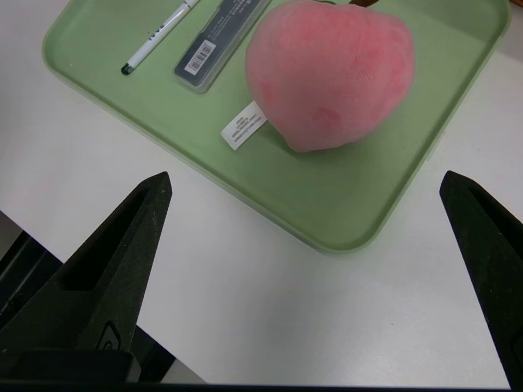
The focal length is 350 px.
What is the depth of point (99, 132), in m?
0.343
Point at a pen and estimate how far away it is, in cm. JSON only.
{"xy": [157, 35], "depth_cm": 34.3}
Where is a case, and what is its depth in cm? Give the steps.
Position in the image: (219, 43)
Endpoints: (204, 26), (236, 49)
Size in pixels = √((236 - 204)² + (49 - 26)²) = 39 px
Physical size ≈ 3.7 cm
Distance from the camera = focal length · physical size / size in pixels = 350 · 3.7 / 39 = 33.2 cm
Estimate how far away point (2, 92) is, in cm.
36.9
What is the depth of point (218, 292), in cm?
30.0
